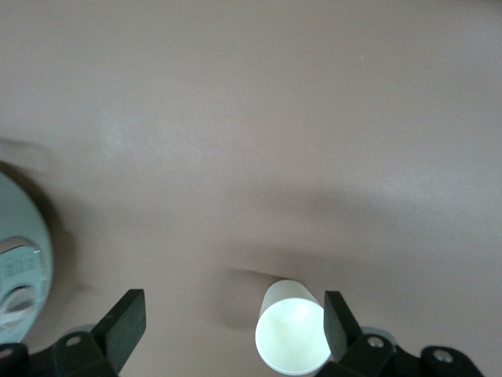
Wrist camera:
Query: lateral delta fingertips to the cup
(Unit: centimeters) Just the number. Use signs: + is left.
Result: -4.7
Query: how much further forward from the fingertips to the cup
(Unit: centimeters) Just the number.
Result: 13.2
Query: To point directly at the cup, which way does the arm need to shift in the wrist camera view, upward or downward?
Result: down
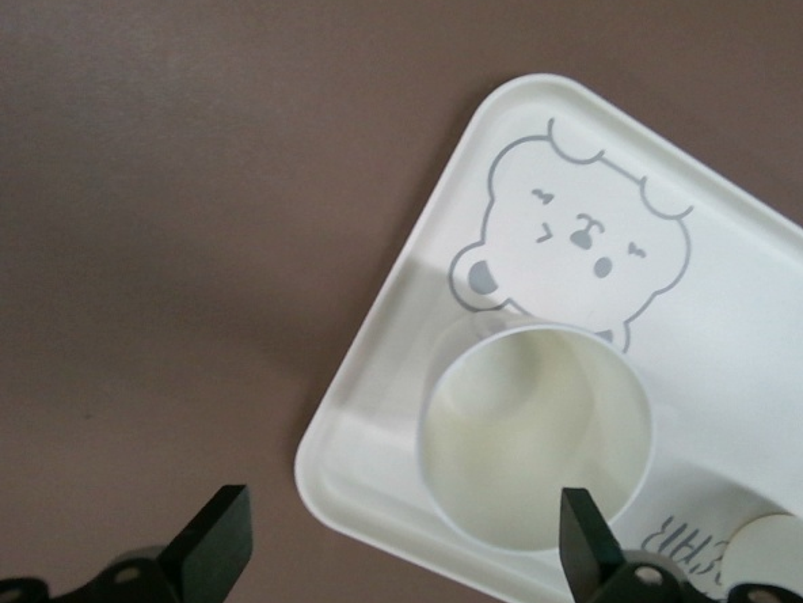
Query: lateral delta fingertips to the tray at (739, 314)
(Unit: centimeters) Just the number. Use signs: + is left.
Result: -15.5
Query: how much further forward from the fingertips to the tray
(Unit: centimeters) Just the number.
Result: 9.2
Query: To point directly at the tray, which way does the arm need to shift in the wrist camera view, upward or downward?
Result: up
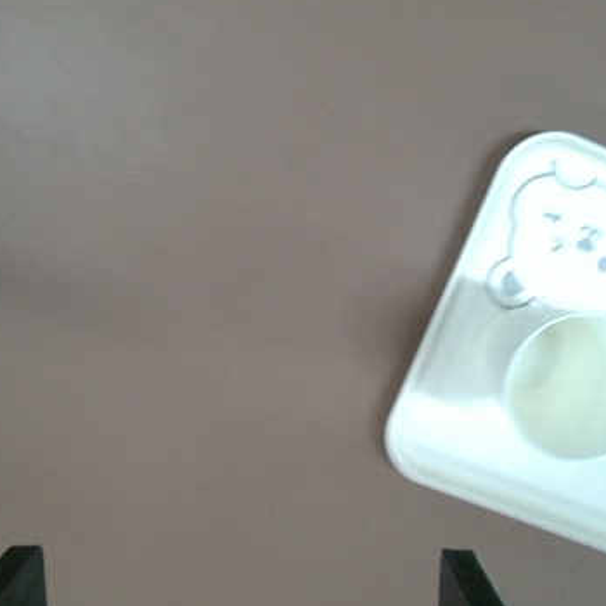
Query: lateral delta fingertips to the tray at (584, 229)
(Unit: centimeters) Just the number. Positive means left.
Result: -18.6
Query: how much further forward from the fingertips to the cup at (577, 371)
(Unit: centimeters) Just the number.
Result: 24.3
Query: To point directly at the cup at (577, 371), which way does the arm need to shift in the wrist camera view, upward or downward?
Result: up
